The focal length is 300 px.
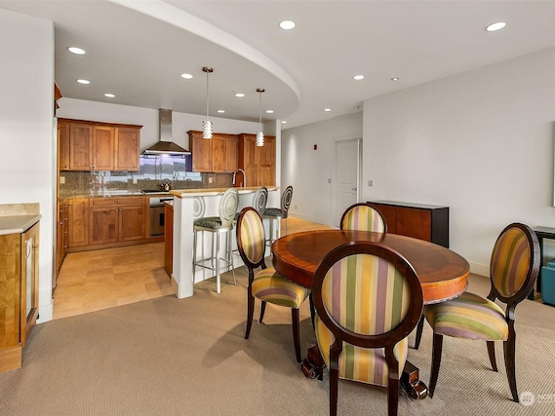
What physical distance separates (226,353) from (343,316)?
3.94 feet

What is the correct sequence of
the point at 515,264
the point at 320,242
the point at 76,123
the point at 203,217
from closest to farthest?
1. the point at 515,264
2. the point at 320,242
3. the point at 203,217
4. the point at 76,123

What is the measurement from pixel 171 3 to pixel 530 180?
418cm

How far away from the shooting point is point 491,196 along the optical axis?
152 inches

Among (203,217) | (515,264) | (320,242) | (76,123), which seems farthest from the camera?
(76,123)

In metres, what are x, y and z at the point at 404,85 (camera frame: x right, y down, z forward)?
(1.92, -1.86, 4.61)

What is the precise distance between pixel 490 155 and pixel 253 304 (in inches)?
140

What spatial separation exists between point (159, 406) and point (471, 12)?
147 inches

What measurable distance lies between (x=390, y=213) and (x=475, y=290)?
155 centimetres

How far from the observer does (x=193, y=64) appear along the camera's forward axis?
348cm

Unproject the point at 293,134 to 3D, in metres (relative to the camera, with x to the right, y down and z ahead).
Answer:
(0.45, -2.11, 8.81)

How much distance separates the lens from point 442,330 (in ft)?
5.55

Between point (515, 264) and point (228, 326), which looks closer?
point (515, 264)

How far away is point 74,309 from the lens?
2.89m

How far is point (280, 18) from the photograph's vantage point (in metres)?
2.74

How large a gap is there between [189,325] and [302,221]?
595 centimetres

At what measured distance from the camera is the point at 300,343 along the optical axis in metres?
2.32

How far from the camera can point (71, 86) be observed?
4431 millimetres

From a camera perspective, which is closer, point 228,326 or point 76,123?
point 228,326

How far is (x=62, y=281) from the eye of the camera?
11.9 ft

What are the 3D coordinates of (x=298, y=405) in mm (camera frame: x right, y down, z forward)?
(118, 1084, 1669)

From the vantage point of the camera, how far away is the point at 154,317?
2.75 metres

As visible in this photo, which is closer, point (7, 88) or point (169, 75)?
point (7, 88)
